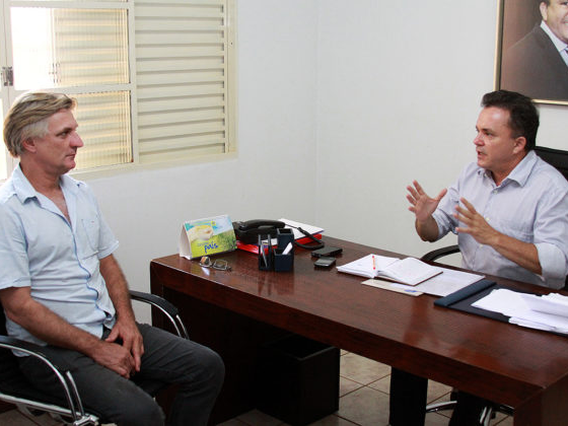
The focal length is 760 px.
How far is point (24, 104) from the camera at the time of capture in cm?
248

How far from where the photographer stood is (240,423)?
3.20 m

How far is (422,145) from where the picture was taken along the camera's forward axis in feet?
13.8

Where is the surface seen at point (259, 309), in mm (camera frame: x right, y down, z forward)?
(-83, 324, 2527)

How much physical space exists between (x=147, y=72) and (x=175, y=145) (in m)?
0.42

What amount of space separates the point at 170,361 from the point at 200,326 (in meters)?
0.56

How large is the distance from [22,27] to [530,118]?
2.17 m

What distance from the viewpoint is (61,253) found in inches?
97.3

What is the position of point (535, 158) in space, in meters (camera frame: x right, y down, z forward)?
(0.96, -0.21, 2.88)

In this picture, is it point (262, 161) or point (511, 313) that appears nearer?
point (511, 313)

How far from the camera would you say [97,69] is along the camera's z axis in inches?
142

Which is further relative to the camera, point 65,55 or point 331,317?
point 65,55

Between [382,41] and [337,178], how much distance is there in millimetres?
884

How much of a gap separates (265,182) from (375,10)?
1.17 meters

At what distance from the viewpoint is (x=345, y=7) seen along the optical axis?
446 centimetres

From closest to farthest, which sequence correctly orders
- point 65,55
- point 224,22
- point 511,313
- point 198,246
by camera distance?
point 511,313 → point 198,246 → point 65,55 → point 224,22

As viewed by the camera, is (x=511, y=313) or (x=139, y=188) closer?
(x=511, y=313)

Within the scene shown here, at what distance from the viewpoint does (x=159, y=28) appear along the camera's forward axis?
12.5 feet

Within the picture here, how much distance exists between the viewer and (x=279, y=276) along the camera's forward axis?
2727mm

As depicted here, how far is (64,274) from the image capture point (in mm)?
2482

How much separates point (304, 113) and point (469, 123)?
108 centimetres

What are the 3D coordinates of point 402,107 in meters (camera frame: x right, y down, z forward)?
(0.67, -0.60, 4.28)

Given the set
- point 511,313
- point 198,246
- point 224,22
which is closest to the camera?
point 511,313
